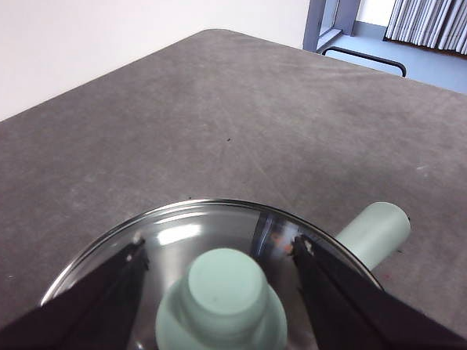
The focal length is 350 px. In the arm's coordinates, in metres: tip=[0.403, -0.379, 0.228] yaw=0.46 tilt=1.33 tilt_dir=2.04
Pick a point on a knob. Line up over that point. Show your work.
Knob: at (223, 294)
Going straight down, the gripper lands at: (222, 244)
Gap right in the picture ≈ 0.000 m
Gap up in the picture ≈ -0.021 m
Picture right, in the arm's axes = (cos(yaw), sin(yaw)) = (cos(0.46), sin(0.46)) = (0.896, 0.444)
Picture up, in the arm's axes = (-sin(yaw), cos(yaw)) = (-0.444, 0.896)
Move = gap right × picture right + gap up × picture up = 0.000 × (0.896, 0.444) + (-0.021) × (-0.444, 0.896) = (0.009, -0.019) m
New position = tip + move = (0.403, -0.379) + (0.009, -0.019) = (0.412, -0.398) m
Distance to move = √(0.009² + (-0.019)²) = 0.021 m
Lined up to begin with (within 0.02 m)? 0.021 ≥ 0.02, so no
